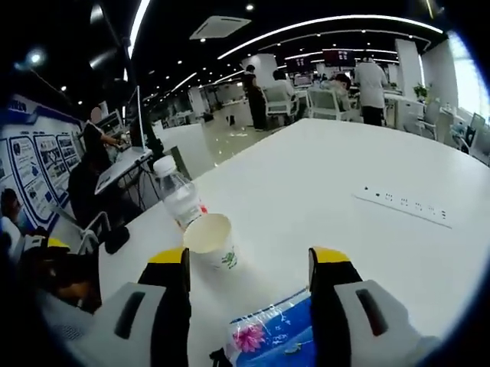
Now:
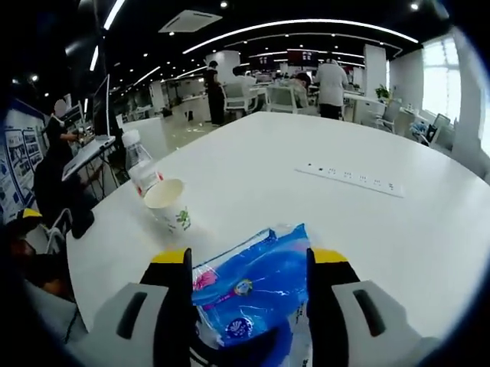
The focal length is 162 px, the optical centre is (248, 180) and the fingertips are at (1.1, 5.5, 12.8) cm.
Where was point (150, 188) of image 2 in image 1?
[191, 222]
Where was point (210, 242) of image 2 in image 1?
[257, 281]
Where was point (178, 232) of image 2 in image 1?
[222, 270]
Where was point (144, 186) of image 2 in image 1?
[184, 220]
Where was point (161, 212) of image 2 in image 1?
[204, 255]
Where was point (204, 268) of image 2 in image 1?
[253, 320]
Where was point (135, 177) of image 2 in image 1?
[172, 211]
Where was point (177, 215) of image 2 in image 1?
[222, 258]
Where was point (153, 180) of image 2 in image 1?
[194, 213]
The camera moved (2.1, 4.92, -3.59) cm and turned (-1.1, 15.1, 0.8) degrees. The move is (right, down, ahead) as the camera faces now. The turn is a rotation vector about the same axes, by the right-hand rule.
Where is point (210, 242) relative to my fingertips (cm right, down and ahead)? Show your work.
Match in image 1: (257, 281)
Lens distortion: too large to triangulate
Estimated depth ~ 23.9 cm
Right of the camera ~ -6.0 cm
Down from the camera ~ 9.8 cm
From the fingertips = (right, down, depth) - fingertips = (-6.0, 9.8, 23.9) - (1.1, 5.5, 12.8) = (-7.1, 4.3, 11.1) cm
Between the fingers? no
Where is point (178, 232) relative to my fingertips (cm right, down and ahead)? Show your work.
Match in image 1: (222, 270)
Lens distortion: too large to triangulate
Estimated depth ~ 24.0 cm
Right of the camera ~ -11.6 cm
Down from the camera ~ 8.5 cm
From the fingertips = (right, down, depth) - fingertips = (-11.6, 8.5, 24.0) - (1.1, 5.5, 12.8) = (-12.7, 3.0, 11.2) cm
Between the fingers? no
